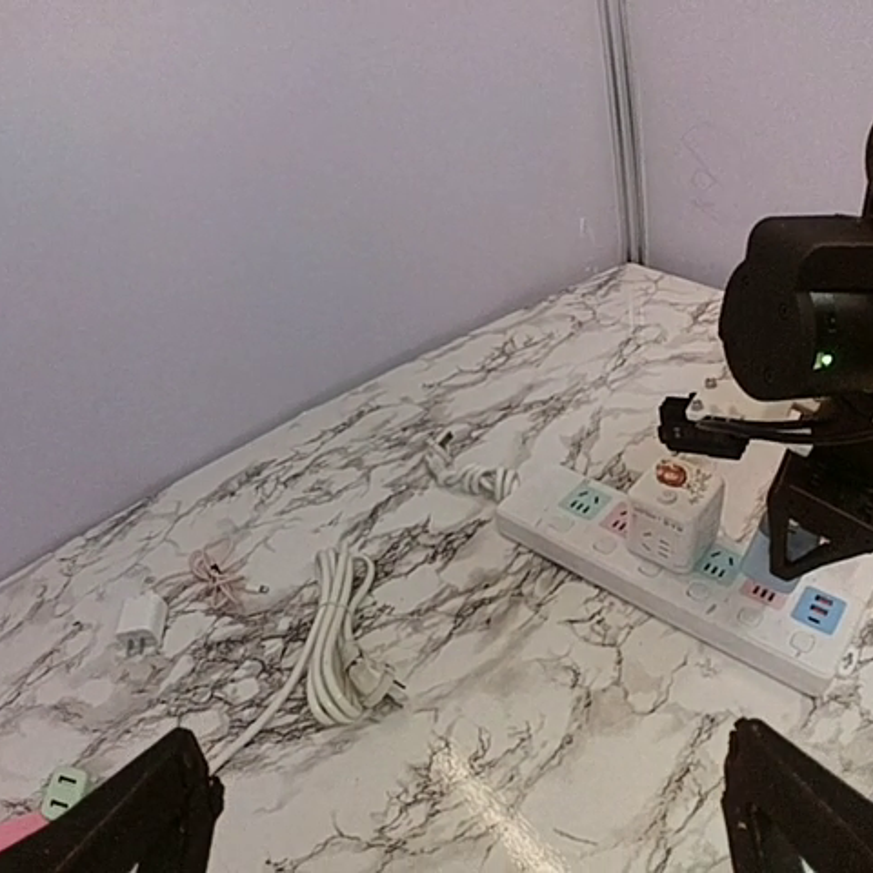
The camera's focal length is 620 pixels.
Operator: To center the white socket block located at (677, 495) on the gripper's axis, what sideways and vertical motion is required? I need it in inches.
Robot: right by 5.8, then down by 4.4
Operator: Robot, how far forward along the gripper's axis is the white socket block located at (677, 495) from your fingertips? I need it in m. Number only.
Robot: 0.294
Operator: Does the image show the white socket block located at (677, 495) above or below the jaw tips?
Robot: above
